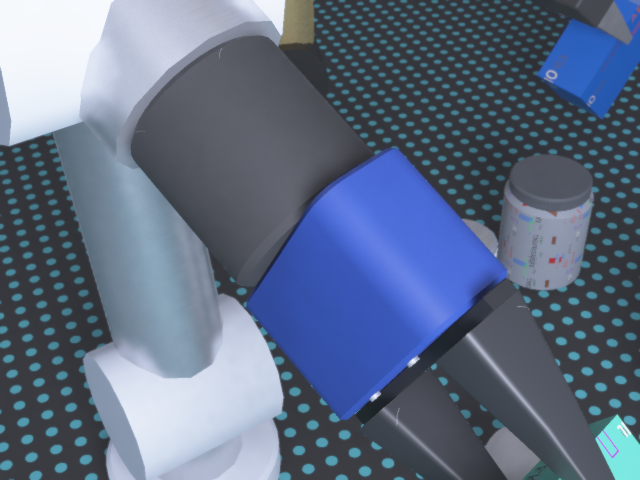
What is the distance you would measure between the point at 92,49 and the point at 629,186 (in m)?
0.901

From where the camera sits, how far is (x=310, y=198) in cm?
34.8

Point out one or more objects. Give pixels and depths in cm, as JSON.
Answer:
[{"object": "jar", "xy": [545, 221], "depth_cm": 94.7}]

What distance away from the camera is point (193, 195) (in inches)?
14.31

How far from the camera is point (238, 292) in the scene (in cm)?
101.8

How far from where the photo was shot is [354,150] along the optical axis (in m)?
0.364

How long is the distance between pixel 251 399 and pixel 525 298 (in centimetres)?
37.0

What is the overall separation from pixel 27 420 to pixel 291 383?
243mm

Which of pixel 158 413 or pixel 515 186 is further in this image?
pixel 515 186

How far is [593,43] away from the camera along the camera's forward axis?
3.701ft

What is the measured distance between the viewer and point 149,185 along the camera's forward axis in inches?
25.56

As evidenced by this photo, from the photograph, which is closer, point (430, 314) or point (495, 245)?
point (430, 314)

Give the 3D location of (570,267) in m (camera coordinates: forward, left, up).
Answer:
(0.991, -0.254, -0.028)

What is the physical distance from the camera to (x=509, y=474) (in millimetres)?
778

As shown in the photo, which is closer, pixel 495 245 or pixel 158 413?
pixel 158 413

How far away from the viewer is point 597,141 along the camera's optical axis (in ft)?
4.006

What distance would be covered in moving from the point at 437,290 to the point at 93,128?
0.154 metres

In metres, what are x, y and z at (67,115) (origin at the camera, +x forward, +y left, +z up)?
(0.386, 0.100, 0.049)
